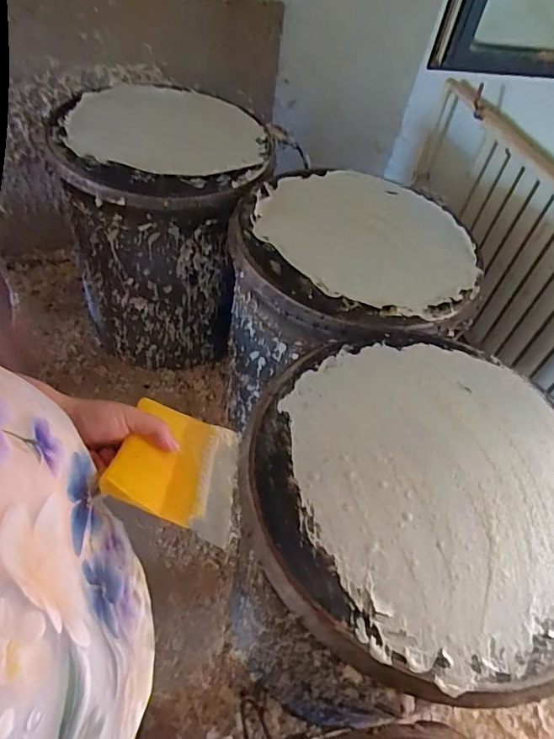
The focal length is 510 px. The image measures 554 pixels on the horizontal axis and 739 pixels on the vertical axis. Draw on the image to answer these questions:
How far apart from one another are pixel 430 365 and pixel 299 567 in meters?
0.441

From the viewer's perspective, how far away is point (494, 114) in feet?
4.843

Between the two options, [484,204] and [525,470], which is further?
[484,204]

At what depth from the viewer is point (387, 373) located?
0.875m

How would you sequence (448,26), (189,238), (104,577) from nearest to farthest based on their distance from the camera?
1. (104,577)
2. (448,26)
3. (189,238)

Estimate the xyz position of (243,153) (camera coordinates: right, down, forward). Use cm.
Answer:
(-8.5, -55.5, 130.0)

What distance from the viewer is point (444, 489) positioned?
0.747 meters

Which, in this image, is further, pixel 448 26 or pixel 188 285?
pixel 188 285

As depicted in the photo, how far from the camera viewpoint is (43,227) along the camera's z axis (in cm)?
185.7

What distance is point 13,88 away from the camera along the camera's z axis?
146.8 cm

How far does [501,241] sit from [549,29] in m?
0.611

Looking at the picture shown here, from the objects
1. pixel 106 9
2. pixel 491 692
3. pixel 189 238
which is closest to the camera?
pixel 491 692

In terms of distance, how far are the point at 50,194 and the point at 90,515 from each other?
1.672 metres

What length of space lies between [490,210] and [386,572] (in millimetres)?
1362

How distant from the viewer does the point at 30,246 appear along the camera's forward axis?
6.179 ft

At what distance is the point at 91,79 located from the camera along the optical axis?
1.504m

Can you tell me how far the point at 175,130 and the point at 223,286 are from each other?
43.2cm

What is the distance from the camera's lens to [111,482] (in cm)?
39.0

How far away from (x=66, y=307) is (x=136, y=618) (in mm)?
1558

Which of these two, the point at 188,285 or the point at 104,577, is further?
the point at 188,285

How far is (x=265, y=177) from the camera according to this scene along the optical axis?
1.240 m

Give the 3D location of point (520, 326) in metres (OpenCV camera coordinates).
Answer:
(0.762, -0.135, 1.581)

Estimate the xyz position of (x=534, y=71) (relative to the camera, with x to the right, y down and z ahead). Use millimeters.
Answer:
(613, -711, 1205)
